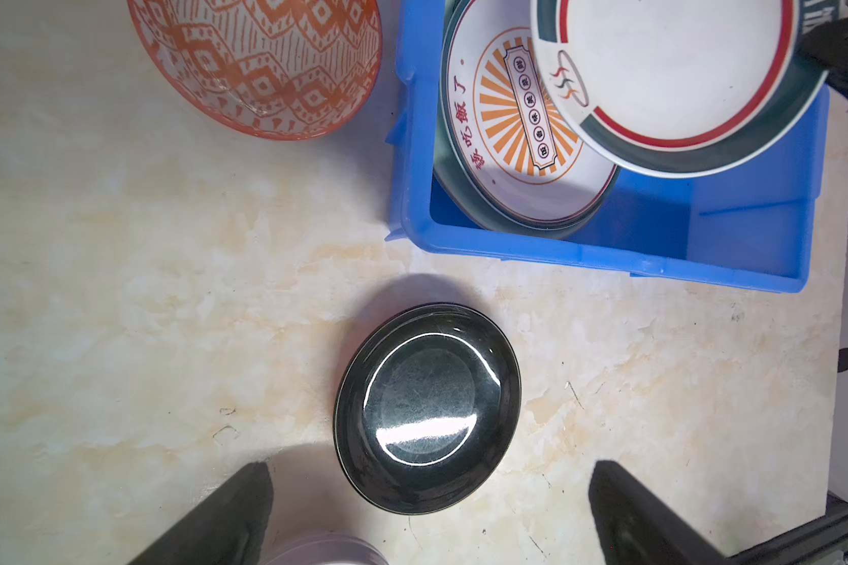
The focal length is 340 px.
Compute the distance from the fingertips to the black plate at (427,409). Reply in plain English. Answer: About 17.8 cm straight-line.
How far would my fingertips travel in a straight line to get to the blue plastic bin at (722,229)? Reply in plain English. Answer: Distance is 40.9 cm.
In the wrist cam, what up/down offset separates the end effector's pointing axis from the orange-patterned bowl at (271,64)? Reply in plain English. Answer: Go 11.2 cm up.
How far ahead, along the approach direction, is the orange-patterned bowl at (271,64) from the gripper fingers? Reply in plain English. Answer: 19.2 cm from the fingertips.
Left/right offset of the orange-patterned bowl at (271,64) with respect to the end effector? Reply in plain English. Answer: 9.4 cm left or so.
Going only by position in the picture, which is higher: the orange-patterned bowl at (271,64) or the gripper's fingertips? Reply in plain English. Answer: The orange-patterned bowl at (271,64) is higher in the picture.
